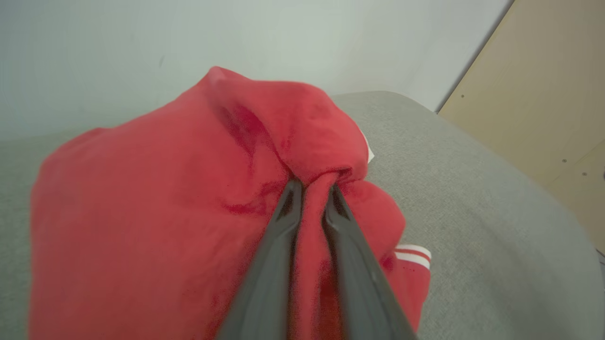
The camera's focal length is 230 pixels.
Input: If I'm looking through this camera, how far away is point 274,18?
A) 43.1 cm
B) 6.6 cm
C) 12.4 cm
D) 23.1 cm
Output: A
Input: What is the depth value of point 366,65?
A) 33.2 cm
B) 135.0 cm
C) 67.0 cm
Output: C
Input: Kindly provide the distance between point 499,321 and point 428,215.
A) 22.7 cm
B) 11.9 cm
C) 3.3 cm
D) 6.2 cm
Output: B
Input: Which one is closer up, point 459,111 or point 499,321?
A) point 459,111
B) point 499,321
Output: B
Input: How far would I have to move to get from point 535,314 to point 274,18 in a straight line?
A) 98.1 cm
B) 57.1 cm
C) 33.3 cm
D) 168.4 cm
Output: B
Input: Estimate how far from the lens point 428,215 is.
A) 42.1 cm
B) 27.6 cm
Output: B
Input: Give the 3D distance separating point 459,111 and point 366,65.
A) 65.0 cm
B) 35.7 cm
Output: A
